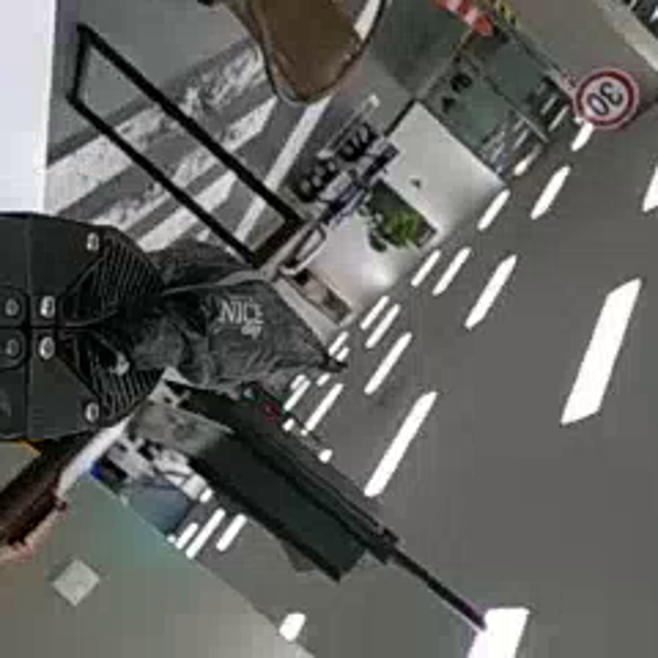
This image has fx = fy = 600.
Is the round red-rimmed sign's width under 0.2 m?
No.
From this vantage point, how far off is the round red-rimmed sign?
About 4.38 m.
